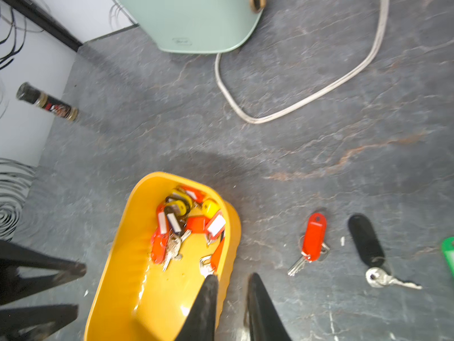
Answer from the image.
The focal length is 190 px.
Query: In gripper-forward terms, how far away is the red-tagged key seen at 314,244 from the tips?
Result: 8.9 cm
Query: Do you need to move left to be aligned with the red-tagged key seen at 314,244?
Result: No
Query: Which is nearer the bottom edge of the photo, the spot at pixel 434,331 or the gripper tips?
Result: The spot at pixel 434,331
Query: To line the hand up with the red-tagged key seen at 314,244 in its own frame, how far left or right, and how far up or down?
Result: Right 8.8 cm, down 7.1 cm
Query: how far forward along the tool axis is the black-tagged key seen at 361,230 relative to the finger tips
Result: 9.0 cm
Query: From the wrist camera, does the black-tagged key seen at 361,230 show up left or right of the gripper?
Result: Right
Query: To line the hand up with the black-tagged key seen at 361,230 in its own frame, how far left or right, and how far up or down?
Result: Right 13.4 cm, down 5.4 cm
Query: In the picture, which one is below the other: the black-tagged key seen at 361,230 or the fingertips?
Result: The fingertips
